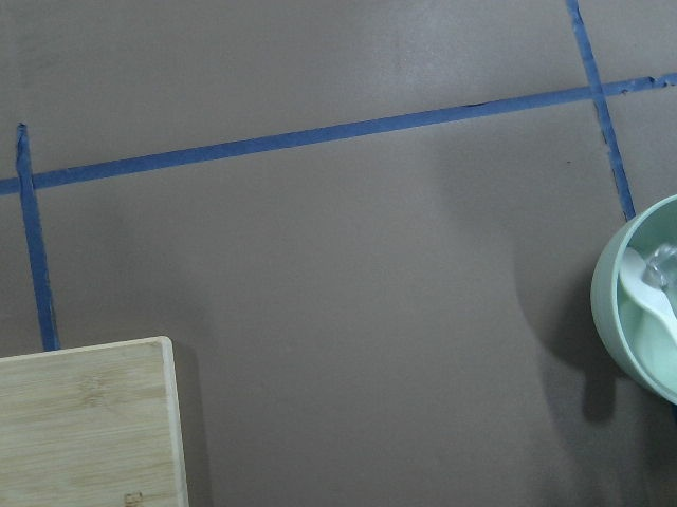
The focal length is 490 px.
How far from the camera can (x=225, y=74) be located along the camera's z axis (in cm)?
33.2

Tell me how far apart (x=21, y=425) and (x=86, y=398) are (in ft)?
0.12

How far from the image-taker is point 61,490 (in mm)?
276

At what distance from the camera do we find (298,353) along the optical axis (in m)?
0.32

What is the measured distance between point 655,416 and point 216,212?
1.090 feet

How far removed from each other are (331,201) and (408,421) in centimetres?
15.4

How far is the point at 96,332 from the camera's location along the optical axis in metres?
0.30

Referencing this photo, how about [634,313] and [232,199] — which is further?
[634,313]

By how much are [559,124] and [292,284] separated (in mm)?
225

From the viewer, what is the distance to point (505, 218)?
34.5cm

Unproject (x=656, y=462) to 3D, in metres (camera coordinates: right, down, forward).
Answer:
(0.219, 0.142, 0.338)

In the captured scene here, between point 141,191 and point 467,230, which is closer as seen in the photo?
point 141,191

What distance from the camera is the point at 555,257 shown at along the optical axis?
1.135ft

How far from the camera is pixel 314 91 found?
0.34 meters

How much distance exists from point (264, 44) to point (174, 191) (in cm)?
11.9

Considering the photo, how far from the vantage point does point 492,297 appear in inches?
13.28

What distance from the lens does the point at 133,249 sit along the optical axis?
31.2cm

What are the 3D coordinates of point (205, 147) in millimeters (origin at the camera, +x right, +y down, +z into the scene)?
(-88, -72, 325)

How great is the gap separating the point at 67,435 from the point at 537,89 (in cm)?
38.3

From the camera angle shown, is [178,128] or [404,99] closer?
[178,128]

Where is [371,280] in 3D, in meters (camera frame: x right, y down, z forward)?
(0.022, 0.016, 0.328)
